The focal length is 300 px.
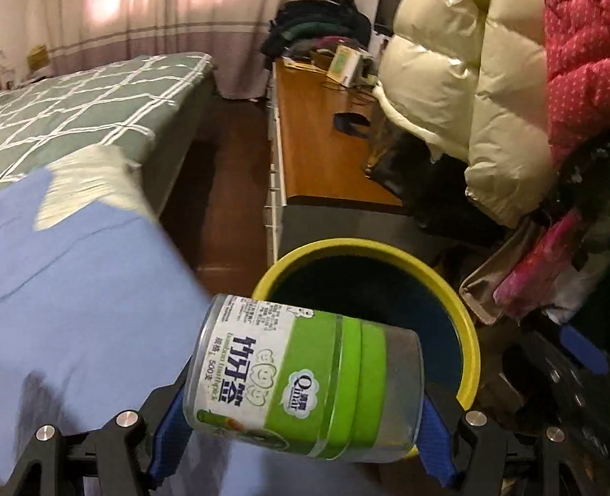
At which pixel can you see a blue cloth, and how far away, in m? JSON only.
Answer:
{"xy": [67, 302], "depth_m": 0.175}

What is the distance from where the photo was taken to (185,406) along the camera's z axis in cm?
7.5

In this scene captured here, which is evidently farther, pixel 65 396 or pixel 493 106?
pixel 493 106

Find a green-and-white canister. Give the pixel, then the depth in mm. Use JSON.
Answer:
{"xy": [305, 384], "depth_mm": 78}

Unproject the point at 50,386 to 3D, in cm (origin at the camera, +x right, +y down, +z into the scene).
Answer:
(-16.7, 8.4, 13.0)

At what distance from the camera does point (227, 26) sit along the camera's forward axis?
6.829 feet

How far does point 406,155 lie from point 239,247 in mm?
990

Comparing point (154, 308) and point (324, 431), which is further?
point (154, 308)

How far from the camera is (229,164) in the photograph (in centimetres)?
192.2

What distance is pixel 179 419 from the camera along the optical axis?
0.247 ft

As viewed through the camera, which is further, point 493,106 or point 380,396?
point 493,106

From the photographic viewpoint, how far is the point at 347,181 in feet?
2.245

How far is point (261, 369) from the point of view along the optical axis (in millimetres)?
79

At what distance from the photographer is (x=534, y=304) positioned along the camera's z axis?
0.913ft

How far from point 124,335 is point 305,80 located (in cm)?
147.0

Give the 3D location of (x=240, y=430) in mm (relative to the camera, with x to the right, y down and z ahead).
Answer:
(-18, 51, 74)

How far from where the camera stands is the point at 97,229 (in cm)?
22.8

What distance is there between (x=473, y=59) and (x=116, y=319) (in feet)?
1.380

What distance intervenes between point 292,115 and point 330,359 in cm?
99.2
